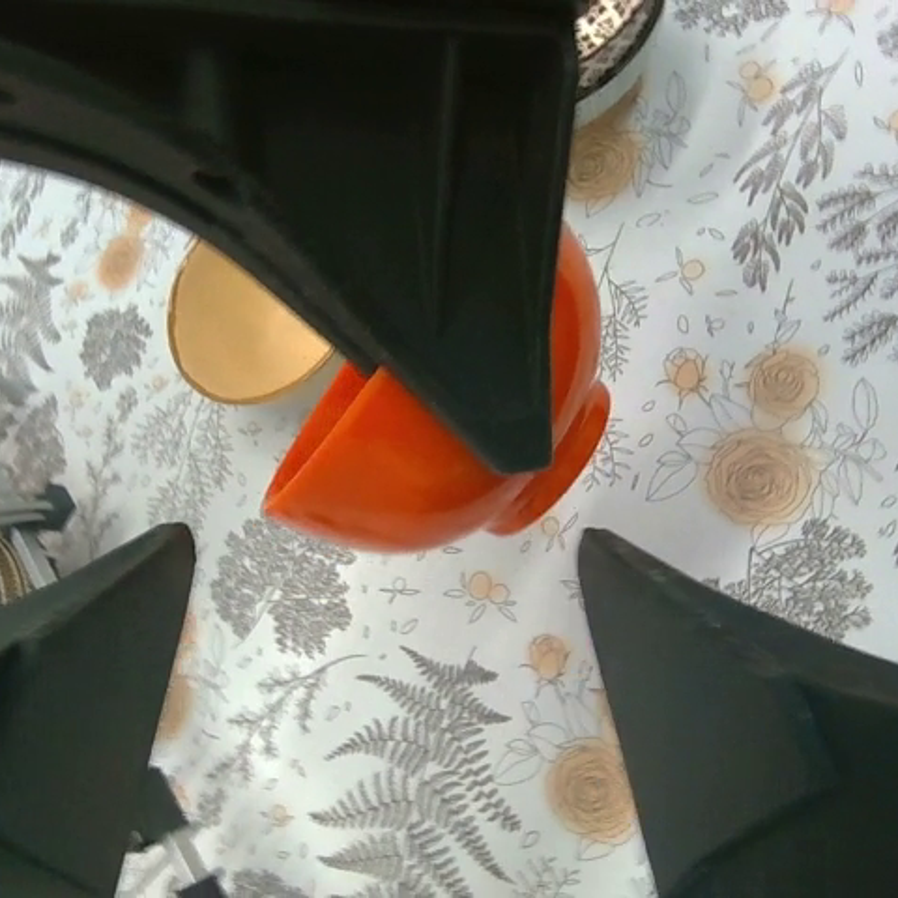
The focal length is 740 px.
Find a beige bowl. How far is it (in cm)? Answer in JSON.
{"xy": [242, 347], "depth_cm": 39.8}
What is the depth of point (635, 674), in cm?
11.6
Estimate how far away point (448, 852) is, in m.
0.326
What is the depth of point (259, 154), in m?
0.111
